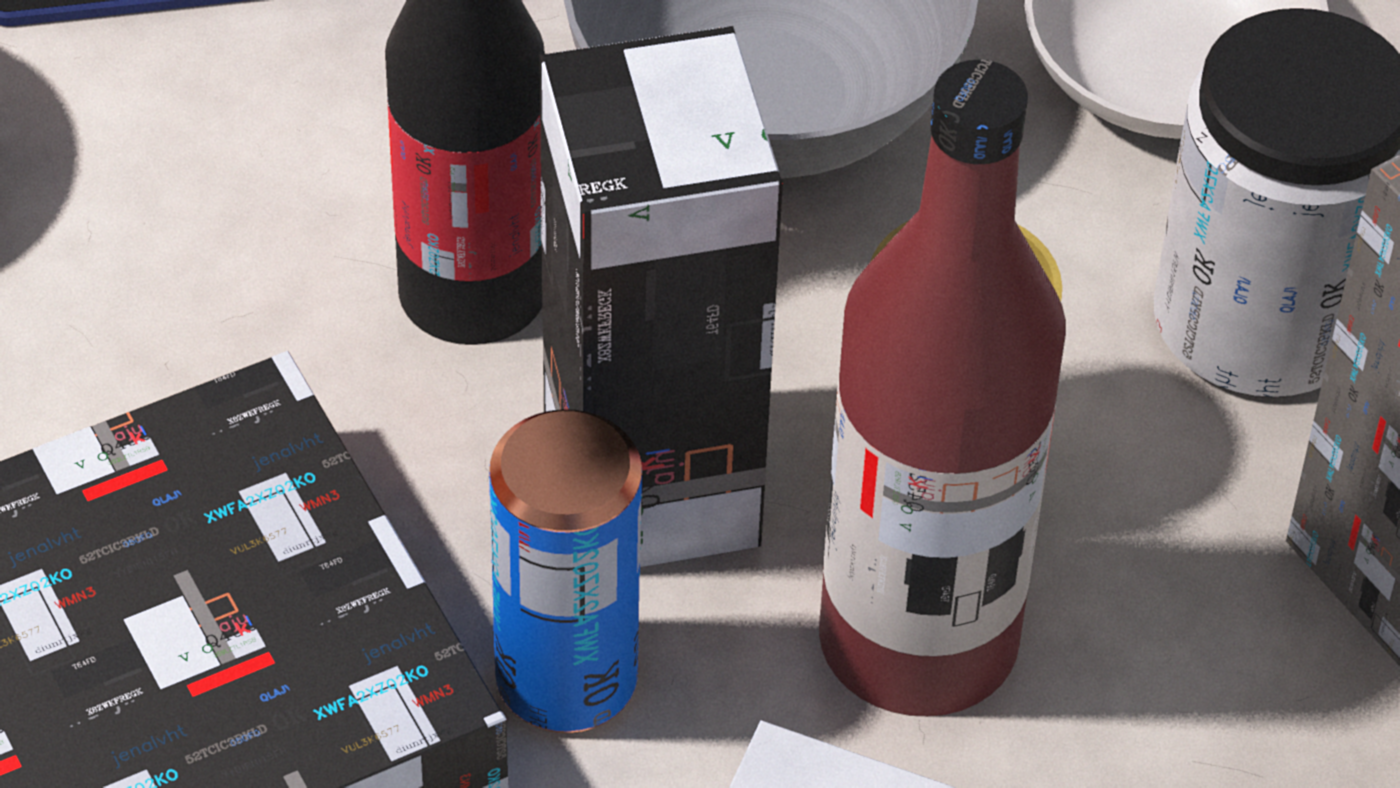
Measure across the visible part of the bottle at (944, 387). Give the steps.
Physical size ≈ 7.5 cm
Edges: (838, 378), (1056, 397)
Apparent size = √((1056 - 838)² + (397 - 378)²) = 219 px
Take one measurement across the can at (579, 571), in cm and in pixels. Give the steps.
Physical size ≈ 5.2 cm
Edges: (492, 571), (639, 571)
Apparent size = 639 - 492 = 147 px
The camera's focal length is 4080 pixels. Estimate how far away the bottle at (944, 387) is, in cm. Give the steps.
Depth = focal length · physical size / apparent size = 4080 · 7.5 / 219 = 139.7 cm
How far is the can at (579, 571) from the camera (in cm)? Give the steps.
Depth = focal length · physical size / apparent size = 4080 · 5.2 / 147 = 144.3 cm
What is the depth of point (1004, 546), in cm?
144.2
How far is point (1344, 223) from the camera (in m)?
1.525
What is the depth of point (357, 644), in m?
1.463
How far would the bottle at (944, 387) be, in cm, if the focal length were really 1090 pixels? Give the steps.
Depth = focal length · physical size / apparent size = 1090 · 7.5 / 219 = 37.3 cm
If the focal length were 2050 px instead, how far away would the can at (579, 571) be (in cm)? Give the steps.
Depth = focal length · physical size / apparent size = 2050 · 5.2 / 147 = 72.5 cm
